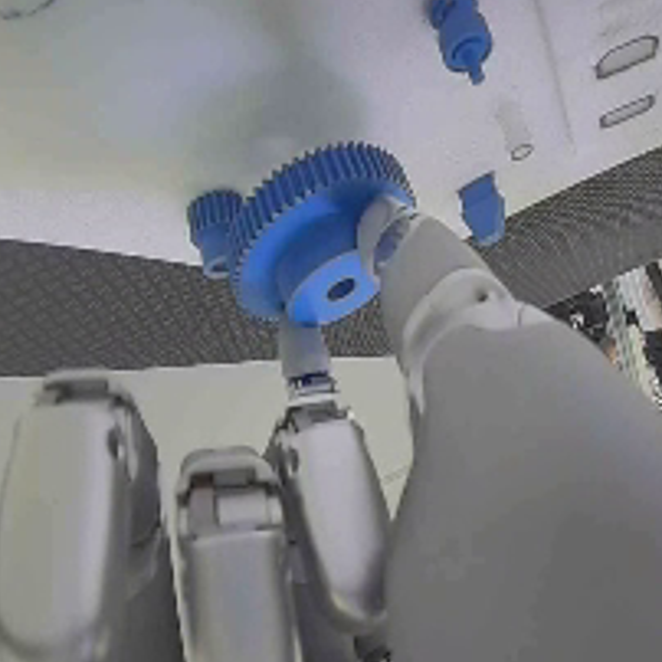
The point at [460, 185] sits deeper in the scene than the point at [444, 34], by 10.2 centimetres.
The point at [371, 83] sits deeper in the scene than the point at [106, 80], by 3.0 centimetres.
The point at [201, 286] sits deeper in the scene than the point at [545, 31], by 13.8 centimetres.
